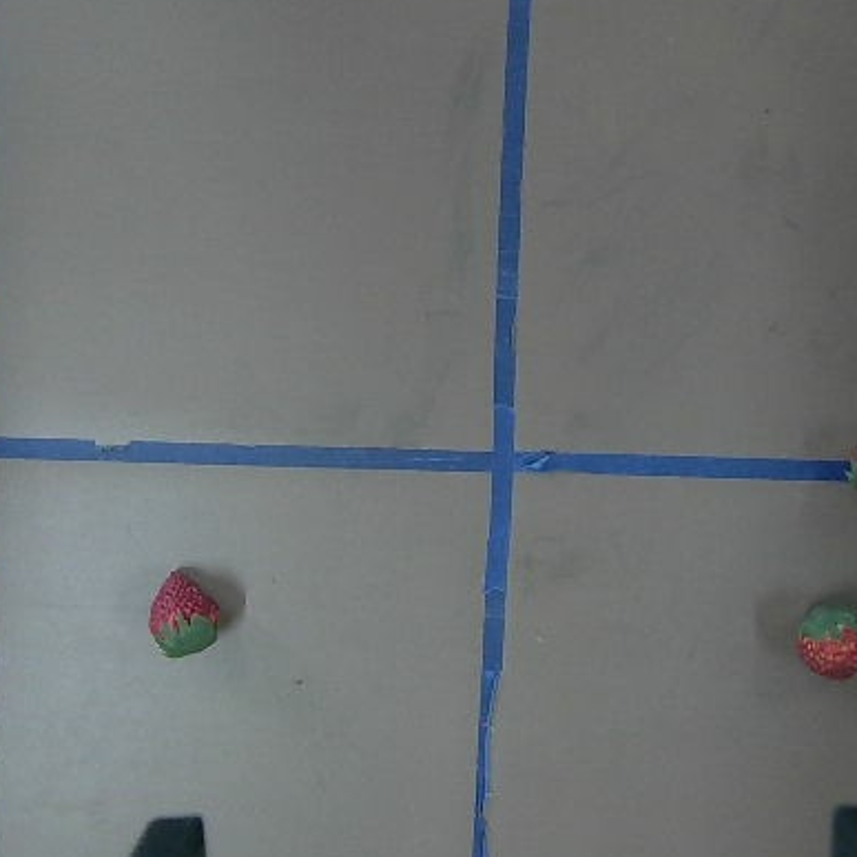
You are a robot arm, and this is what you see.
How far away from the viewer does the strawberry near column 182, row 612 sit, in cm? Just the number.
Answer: 45.6
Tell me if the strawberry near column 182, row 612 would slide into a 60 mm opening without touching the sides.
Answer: Yes
